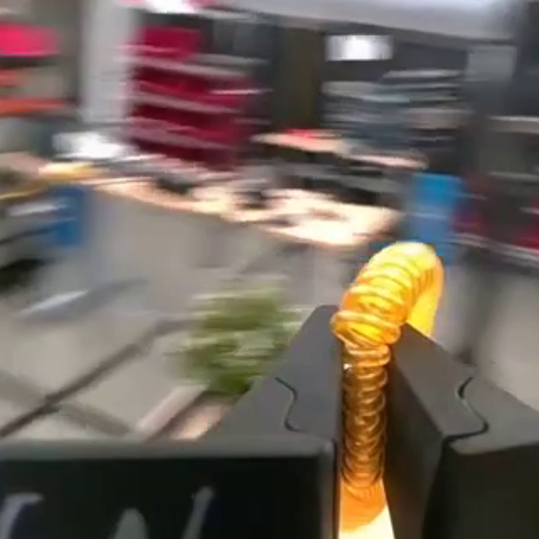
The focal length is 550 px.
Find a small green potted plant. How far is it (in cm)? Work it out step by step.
Position in the image: (236, 342)
Edge pixels: (201, 381), (273, 288)
Size in the image = sqrt((273 - 201)^2 + (381 - 288)^2) = 118 px
Real size: about 16.0 cm
Depth = focal length * real size / size in the image = 550 * 16.0 / 118 = 74.6 cm
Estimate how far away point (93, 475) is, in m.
0.03
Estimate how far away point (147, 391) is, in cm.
230.5
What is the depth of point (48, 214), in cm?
334.1
